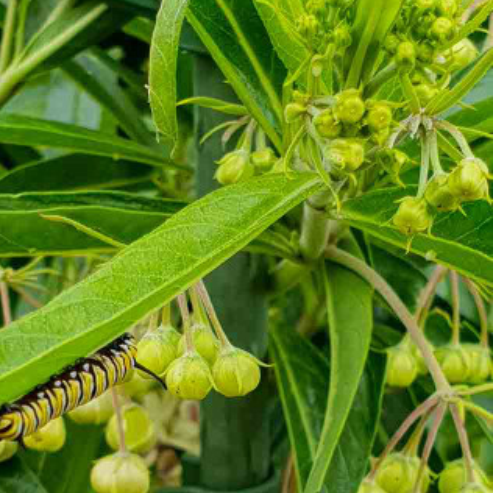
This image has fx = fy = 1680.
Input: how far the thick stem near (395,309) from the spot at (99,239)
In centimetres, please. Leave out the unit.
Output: 4.8
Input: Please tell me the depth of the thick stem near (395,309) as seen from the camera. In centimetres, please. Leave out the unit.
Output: 25.3
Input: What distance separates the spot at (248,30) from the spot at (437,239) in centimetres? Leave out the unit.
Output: 4.6
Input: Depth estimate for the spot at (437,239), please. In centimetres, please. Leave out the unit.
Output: 22.8
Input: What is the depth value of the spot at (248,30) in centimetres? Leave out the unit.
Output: 25.1
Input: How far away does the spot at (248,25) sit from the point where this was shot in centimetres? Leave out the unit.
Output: 25.2
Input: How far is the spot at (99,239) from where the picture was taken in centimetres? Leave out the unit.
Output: 23.7
